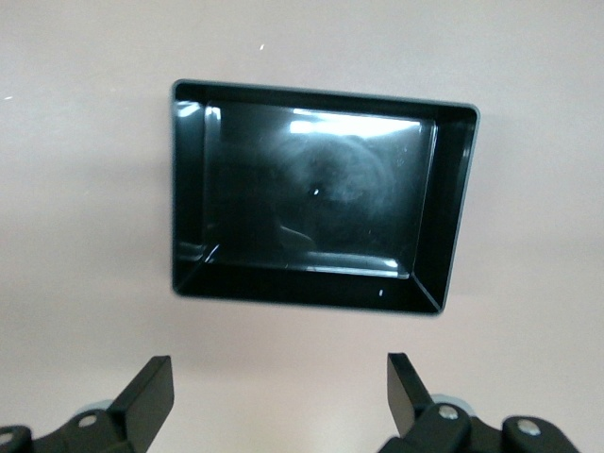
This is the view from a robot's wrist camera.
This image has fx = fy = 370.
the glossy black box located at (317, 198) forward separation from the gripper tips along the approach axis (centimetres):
34.9
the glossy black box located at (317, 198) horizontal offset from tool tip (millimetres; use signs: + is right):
32
